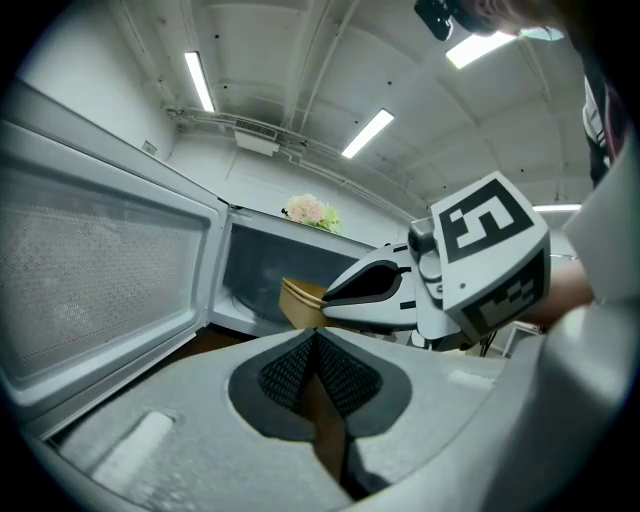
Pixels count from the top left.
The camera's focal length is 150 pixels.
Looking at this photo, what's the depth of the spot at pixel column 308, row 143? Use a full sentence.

The depth of the spot at pixel column 308, row 143 is 9.0 feet.

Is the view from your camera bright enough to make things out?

Yes, the scene is well lit, with dark rounded edges from the wide-angle lens.

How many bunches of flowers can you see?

Just one

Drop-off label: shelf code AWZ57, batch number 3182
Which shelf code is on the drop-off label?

The shelf code is AWZ57.

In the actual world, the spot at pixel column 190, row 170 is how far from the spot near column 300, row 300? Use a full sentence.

The straight-line distance between the spot at pixel column 190, row 170 and the spot near column 300, row 300 is 14.1 feet.

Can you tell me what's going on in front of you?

A white gripper with black-and-white square markers is holding a tan, box-like item by an open microwave, with pale flowers behind it and ceiling lights above.

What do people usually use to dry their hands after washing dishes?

A towel

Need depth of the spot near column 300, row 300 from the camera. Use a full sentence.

The range from the camera to the spot near column 300, row 300 is 0.7 feet.

